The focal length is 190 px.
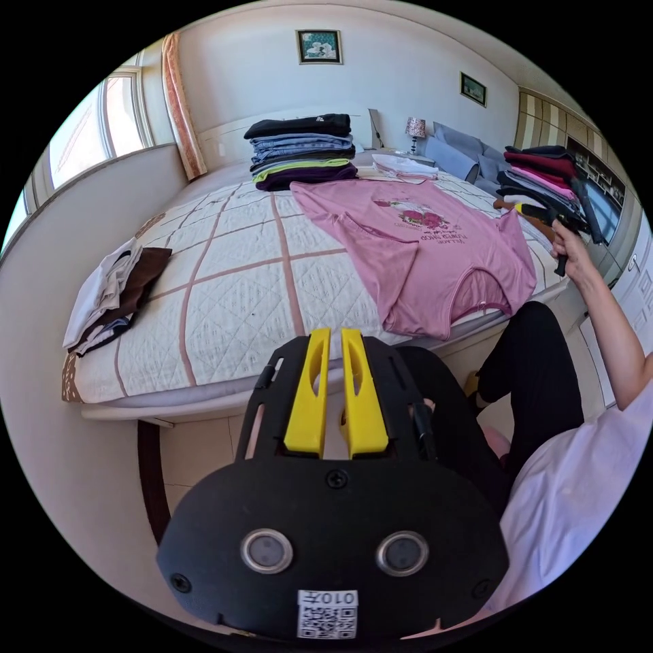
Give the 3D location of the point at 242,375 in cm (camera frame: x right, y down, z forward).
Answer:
(-12.9, 6.3, 26.6)

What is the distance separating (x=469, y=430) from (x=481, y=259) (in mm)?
339

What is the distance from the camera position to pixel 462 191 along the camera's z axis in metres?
0.60

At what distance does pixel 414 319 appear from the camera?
0.953ft

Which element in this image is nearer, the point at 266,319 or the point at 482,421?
the point at 266,319

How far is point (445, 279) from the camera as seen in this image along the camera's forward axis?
0.959 ft

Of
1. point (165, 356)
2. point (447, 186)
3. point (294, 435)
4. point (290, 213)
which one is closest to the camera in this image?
point (294, 435)

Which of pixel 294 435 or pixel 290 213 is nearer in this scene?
pixel 294 435

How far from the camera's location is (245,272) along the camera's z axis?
0.30 meters

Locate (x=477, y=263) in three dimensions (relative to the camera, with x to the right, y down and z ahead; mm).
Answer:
(307, -144, 306)

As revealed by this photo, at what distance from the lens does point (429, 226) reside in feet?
1.21

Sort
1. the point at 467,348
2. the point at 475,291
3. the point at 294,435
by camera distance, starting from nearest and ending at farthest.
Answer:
the point at 294,435 < the point at 475,291 < the point at 467,348

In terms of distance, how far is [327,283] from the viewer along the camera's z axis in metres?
0.28

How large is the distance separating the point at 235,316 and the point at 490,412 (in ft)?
3.50

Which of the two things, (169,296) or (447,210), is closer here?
(169,296)

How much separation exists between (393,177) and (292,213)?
576mm

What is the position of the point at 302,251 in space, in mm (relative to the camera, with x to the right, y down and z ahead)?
(-47, -147, 322)

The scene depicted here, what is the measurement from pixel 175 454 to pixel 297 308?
980 millimetres

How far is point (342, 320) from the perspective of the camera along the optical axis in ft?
0.89

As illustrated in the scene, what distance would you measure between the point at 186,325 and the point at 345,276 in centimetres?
27.0

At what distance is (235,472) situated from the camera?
4.6cm

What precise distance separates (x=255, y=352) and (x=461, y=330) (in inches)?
15.06

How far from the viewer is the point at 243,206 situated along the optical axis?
50.4 cm
